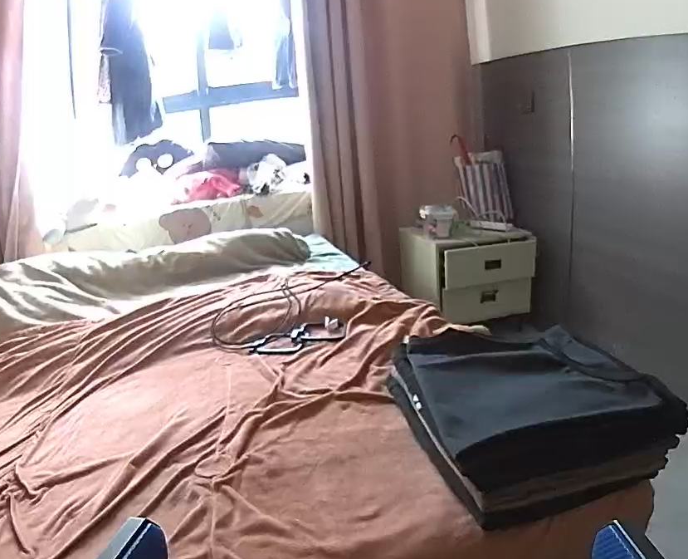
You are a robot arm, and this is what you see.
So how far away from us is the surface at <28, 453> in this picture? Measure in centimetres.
That's 65.0 centimetres.
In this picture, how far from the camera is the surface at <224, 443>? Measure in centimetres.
Somewhere near 62.9 centimetres.
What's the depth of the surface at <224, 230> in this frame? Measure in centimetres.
It's about 175.5 centimetres away.
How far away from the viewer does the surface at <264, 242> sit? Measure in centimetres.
Looks like 147.6 centimetres.
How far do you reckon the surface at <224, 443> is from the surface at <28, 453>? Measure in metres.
My estimate is 0.325 metres.
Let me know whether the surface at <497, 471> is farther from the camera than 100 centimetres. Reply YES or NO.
NO.
